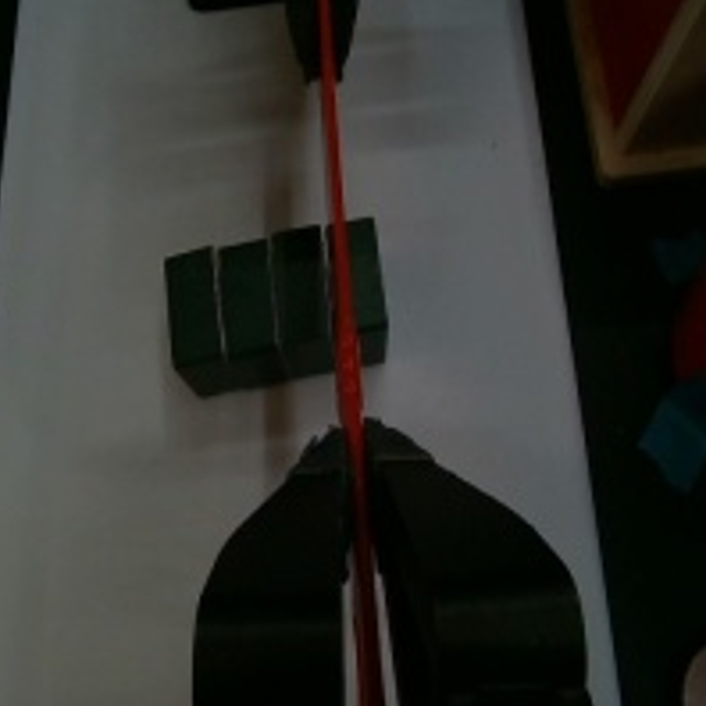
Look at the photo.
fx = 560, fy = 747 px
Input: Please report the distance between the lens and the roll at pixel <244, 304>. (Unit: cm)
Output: The camera is 22.2cm from the roll at pixel <244, 304>.
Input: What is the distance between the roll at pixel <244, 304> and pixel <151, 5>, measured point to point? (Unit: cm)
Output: I'd say 16.8cm.
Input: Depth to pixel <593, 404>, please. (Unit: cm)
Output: It's roughly 24.3cm from the lens.
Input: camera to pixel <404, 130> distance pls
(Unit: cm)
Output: It's roughly 28.0cm from the lens.
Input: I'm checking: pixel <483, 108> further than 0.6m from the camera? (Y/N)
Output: N
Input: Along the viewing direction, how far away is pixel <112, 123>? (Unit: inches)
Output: 11.3in from the camera.
